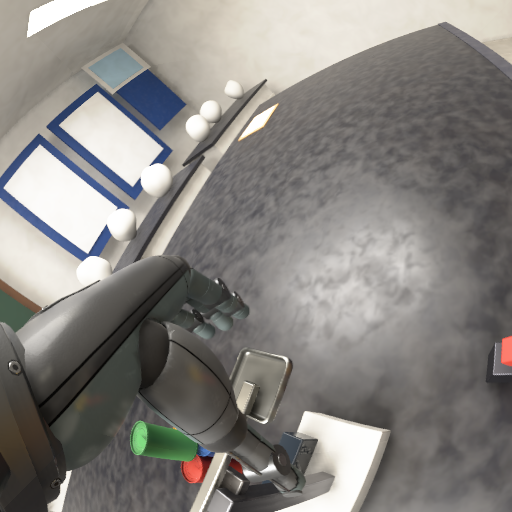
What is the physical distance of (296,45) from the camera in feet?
9.29

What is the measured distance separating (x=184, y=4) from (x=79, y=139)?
8.867 ft

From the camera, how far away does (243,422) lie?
102 millimetres

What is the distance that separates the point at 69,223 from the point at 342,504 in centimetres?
354.1

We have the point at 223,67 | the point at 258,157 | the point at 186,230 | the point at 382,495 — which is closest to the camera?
the point at 382,495

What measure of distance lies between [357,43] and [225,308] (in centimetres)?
402.9

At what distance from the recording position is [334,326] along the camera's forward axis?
15.44 inches

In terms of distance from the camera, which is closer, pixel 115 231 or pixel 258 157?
pixel 258 157

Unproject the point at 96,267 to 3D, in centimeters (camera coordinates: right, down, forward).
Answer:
(-130.2, 9.4, 180.2)

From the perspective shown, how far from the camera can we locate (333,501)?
185mm

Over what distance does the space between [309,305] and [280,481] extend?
36.0 cm

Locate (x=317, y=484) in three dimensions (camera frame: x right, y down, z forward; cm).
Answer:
(6.2, 23.2, 18.0)

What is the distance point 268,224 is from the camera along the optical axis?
695 millimetres

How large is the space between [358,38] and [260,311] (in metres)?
3.89

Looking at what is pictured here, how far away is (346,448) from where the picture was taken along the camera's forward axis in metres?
0.22

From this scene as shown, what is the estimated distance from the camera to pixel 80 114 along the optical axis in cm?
266.1

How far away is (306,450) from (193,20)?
15.949 feet

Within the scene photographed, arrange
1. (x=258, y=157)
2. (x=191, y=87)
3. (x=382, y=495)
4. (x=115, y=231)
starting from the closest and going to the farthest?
(x=382, y=495)
(x=258, y=157)
(x=115, y=231)
(x=191, y=87)

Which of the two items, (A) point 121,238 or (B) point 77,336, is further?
(A) point 121,238

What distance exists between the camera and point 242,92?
3.17 m

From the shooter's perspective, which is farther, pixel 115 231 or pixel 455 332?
pixel 115 231

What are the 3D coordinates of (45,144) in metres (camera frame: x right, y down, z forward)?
(-2.810, -1.489, 2.353)

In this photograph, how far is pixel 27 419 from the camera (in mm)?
30
